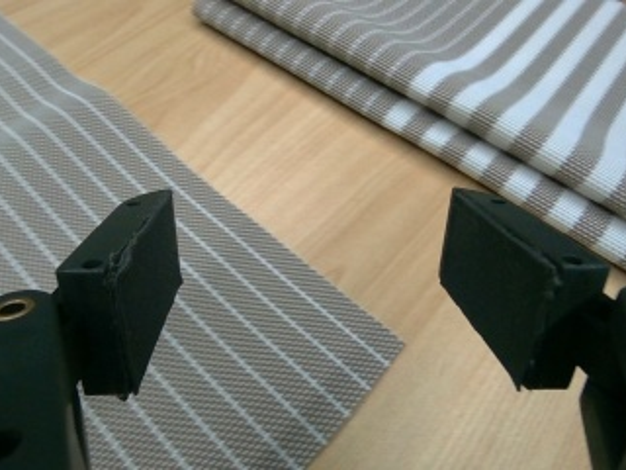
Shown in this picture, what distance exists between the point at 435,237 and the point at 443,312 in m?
0.04

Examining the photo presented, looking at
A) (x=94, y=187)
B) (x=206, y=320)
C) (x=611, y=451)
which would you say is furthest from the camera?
(x=94, y=187)

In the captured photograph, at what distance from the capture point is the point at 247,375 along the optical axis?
0.16 m

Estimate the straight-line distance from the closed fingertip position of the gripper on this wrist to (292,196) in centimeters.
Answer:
10.2

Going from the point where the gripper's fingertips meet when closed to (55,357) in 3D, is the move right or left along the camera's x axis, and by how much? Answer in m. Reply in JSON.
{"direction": "left", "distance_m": 0.034}

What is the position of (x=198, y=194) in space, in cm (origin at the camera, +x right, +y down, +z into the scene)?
(-5.6, -2.0, 20.5)

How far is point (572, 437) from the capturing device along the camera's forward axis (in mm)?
162

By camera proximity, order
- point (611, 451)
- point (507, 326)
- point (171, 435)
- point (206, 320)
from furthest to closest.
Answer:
1. point (206, 320)
2. point (171, 435)
3. point (507, 326)
4. point (611, 451)

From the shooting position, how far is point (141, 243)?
3.27 inches

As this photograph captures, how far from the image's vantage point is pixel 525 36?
0.30 metres

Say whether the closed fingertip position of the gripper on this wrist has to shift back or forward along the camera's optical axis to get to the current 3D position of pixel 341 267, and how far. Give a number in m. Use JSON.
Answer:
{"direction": "forward", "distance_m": 0.083}

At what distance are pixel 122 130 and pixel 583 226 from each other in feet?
0.75

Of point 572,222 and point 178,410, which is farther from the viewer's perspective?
point 572,222

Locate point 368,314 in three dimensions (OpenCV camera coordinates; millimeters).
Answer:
(23, 33, 180)

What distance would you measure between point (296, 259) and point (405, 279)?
4.9cm

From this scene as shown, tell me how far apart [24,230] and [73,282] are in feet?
0.49

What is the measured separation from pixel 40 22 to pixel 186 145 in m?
0.15

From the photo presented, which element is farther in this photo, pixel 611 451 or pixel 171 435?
pixel 171 435

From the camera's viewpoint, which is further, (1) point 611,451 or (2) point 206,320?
(2) point 206,320

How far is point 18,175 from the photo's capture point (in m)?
0.20

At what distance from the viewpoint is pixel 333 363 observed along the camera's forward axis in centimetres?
16.8

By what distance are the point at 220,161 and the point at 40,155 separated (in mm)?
92

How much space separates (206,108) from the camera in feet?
0.77

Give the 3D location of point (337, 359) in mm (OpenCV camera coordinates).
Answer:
(9, 49, 169)

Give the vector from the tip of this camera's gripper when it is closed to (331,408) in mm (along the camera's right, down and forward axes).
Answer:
(9, 69, 51)

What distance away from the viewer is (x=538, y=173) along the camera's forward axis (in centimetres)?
20.4

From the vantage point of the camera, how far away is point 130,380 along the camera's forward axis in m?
0.08
